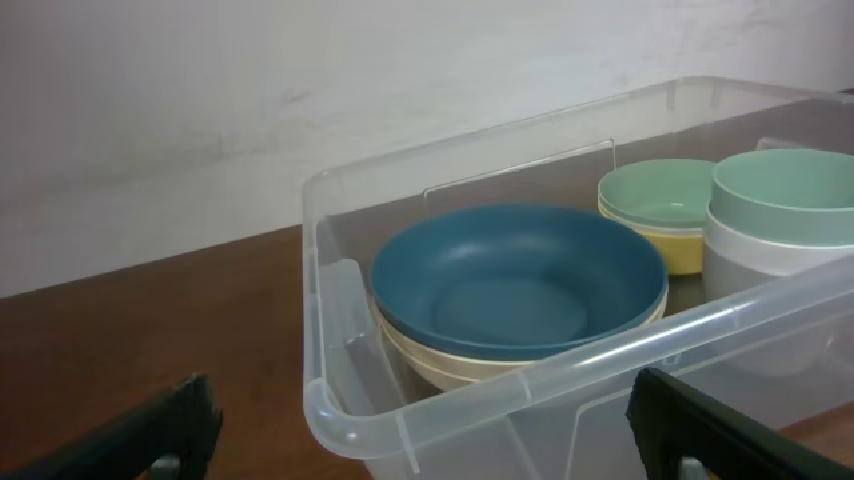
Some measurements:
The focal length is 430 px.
The distance between the lens and the mint green bowl at (781, 188) is ten inches.
The z-distance from the camera to the yellow bowl at (677, 246) is thirteen inches.
Compared with the fingertips, the blue bowl at (509, 282) sits off to the side by three inches right.
Right now, the white bowl at (778, 259) is nine inches from the gripper tips.
